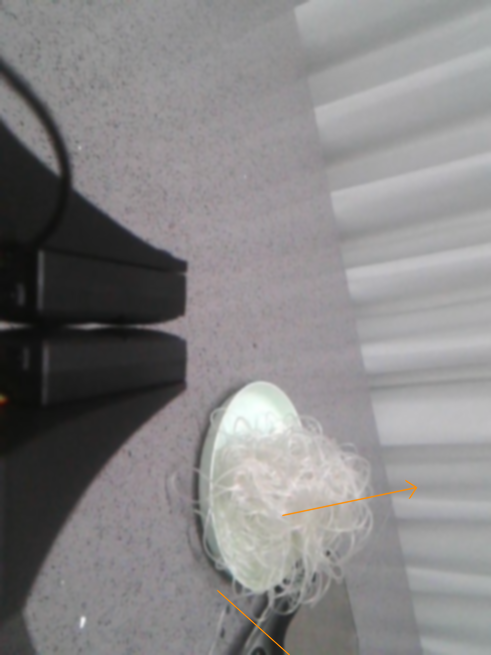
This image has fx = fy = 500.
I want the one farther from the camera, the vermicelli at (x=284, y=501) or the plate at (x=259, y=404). plate
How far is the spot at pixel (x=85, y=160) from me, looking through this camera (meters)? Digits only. 0.359
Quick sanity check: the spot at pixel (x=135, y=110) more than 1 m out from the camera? nope
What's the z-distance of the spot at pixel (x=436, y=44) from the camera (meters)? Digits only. 0.729
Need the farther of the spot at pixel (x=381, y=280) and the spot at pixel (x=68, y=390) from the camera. spot at pixel (x=381, y=280)
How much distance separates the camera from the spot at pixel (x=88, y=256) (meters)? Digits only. 0.080
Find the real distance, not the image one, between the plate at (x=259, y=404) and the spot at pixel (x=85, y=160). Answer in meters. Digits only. 0.276
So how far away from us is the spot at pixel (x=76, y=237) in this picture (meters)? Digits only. 0.076
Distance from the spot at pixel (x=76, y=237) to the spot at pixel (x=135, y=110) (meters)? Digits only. 0.387
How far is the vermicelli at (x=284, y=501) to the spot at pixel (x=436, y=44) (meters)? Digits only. 0.674
